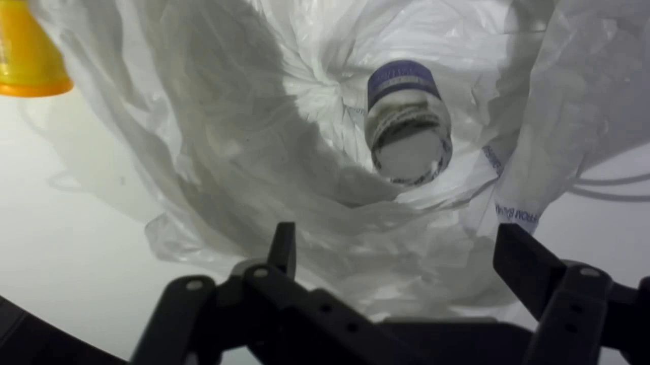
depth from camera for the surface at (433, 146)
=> approximately 7 in
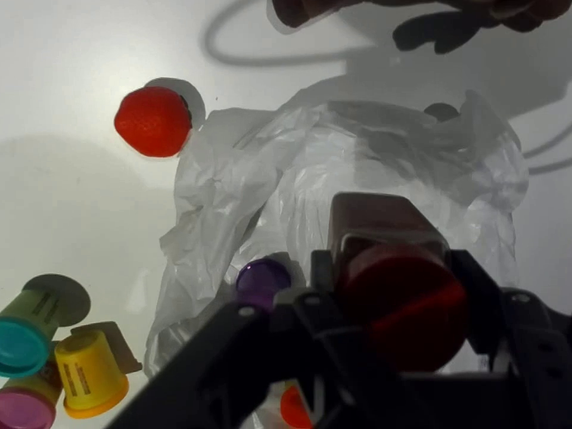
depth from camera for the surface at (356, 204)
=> approximately 7 in
